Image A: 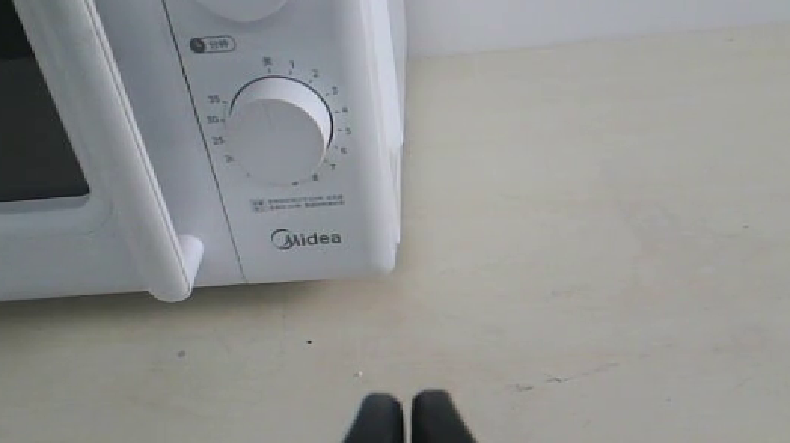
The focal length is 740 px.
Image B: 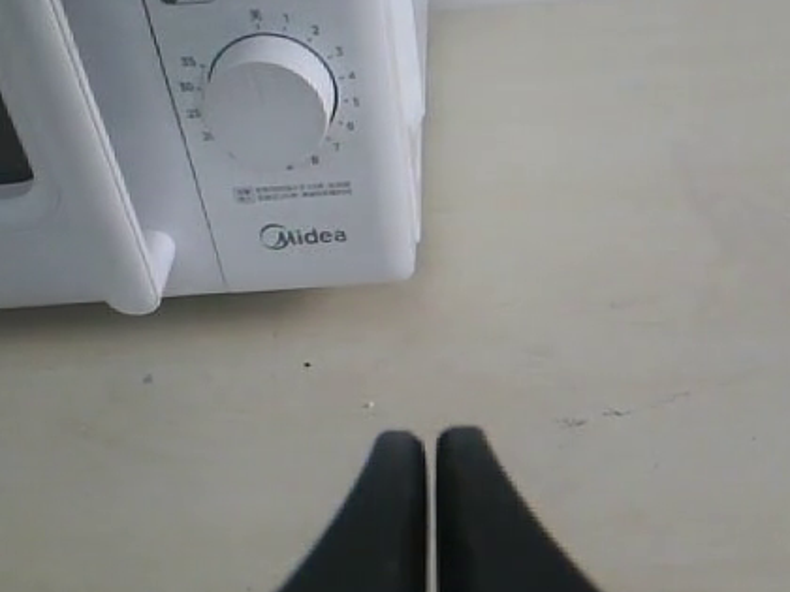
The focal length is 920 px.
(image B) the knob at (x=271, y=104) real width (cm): 5
